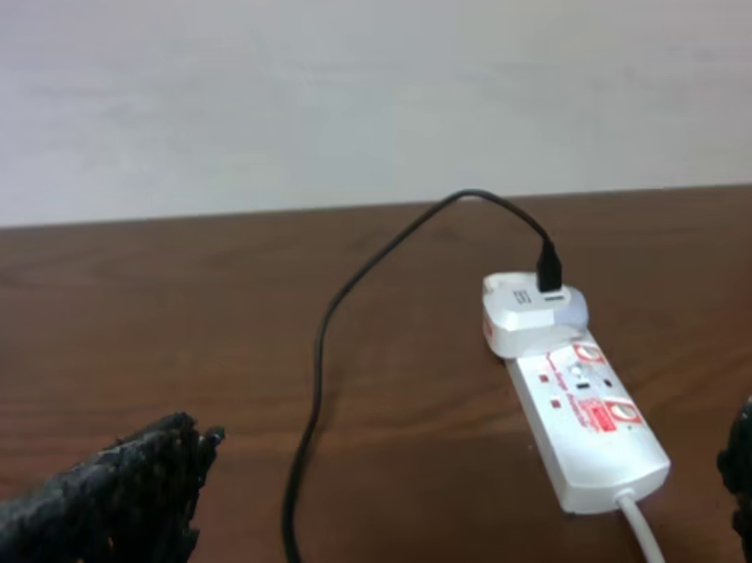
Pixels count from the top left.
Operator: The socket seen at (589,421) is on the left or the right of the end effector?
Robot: Right, judging by the image.
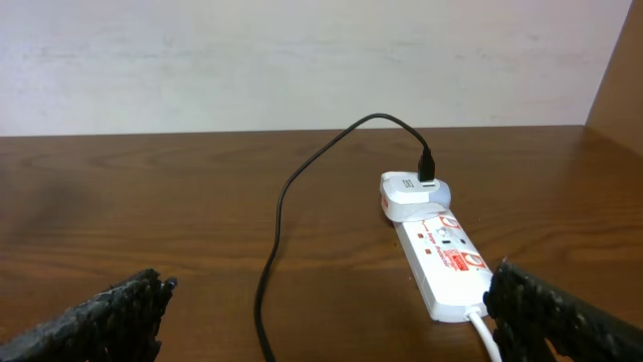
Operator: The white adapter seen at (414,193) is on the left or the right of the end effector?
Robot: Right, judging by the image.
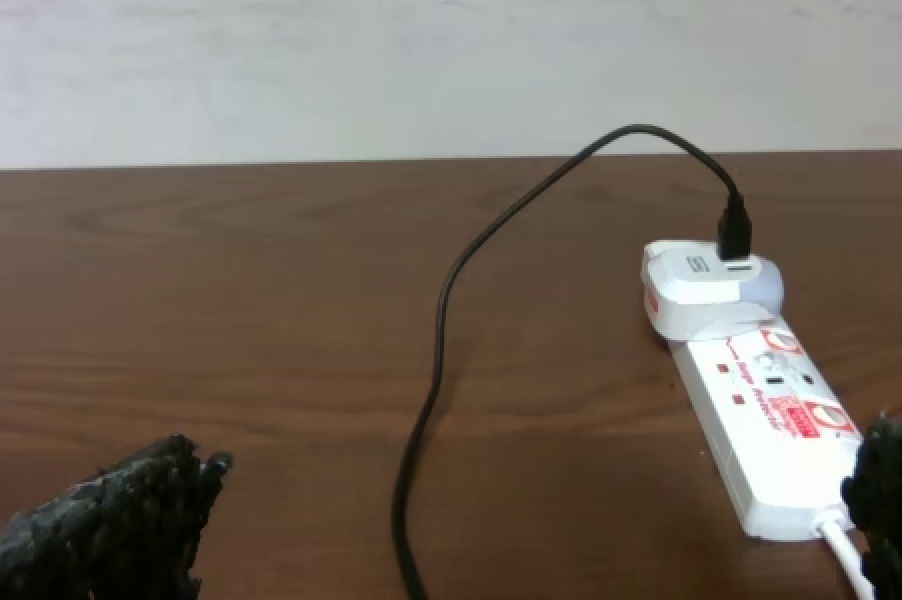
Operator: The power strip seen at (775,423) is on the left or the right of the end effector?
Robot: Right, judging by the image.
